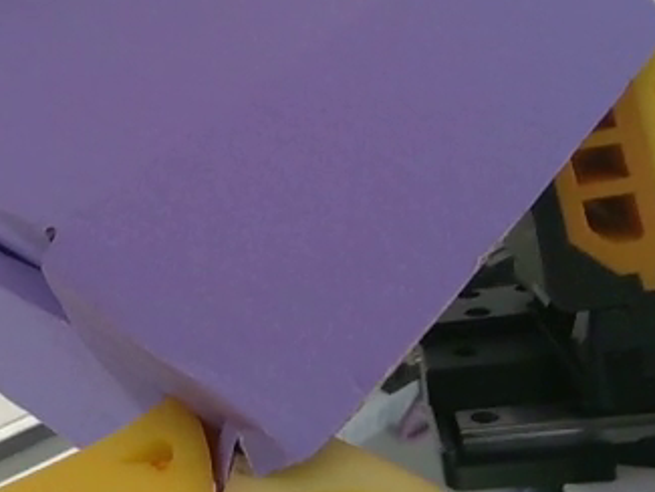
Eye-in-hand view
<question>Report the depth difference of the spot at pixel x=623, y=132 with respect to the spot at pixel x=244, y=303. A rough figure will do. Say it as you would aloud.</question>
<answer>Ten centimetres</answer>
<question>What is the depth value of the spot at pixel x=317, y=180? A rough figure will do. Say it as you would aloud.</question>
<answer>Ten centimetres</answer>
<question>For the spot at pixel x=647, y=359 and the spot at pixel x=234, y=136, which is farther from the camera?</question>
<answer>The spot at pixel x=647, y=359</answer>
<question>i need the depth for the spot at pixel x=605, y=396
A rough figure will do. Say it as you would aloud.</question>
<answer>Nineteen centimetres</answer>
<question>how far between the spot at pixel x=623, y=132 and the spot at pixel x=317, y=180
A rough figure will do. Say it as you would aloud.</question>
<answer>Eleven centimetres</answer>
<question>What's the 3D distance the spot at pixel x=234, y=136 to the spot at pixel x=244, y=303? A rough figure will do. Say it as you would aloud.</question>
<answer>Three centimetres</answer>
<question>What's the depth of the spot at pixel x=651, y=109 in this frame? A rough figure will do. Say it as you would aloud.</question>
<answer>Nineteen centimetres</answer>
